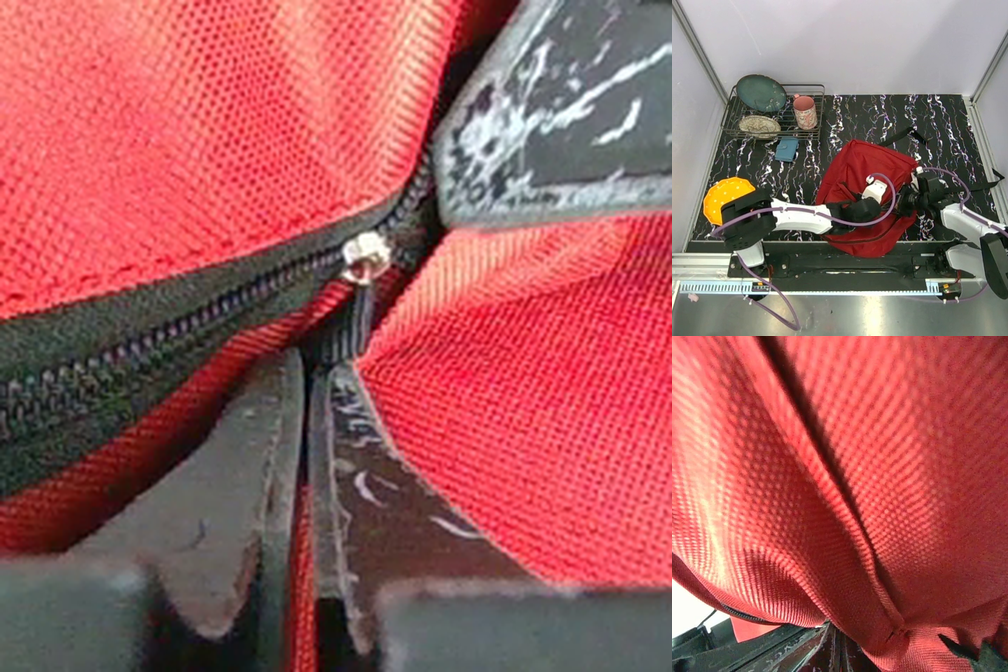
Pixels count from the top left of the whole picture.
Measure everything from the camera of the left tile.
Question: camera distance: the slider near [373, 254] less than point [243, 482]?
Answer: No.

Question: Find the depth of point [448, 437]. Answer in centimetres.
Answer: 14.4cm.

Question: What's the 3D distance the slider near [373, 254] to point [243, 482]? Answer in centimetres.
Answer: 4.2cm.

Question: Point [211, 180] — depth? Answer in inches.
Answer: 4.8in.

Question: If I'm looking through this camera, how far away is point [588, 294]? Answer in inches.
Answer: 6.2in.

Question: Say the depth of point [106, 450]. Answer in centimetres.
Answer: 12.6cm.

